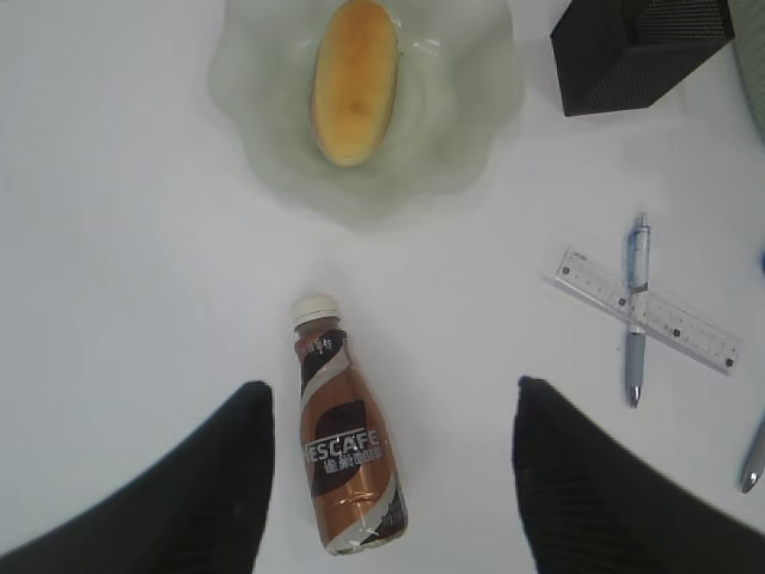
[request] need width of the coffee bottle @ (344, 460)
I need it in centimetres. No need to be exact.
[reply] 5 cm
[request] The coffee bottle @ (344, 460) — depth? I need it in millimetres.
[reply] 367 mm
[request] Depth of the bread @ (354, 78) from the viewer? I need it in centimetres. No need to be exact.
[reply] 40 cm
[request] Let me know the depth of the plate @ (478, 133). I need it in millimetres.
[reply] 438 mm
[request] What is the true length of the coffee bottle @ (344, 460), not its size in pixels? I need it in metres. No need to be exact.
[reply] 0.16 m
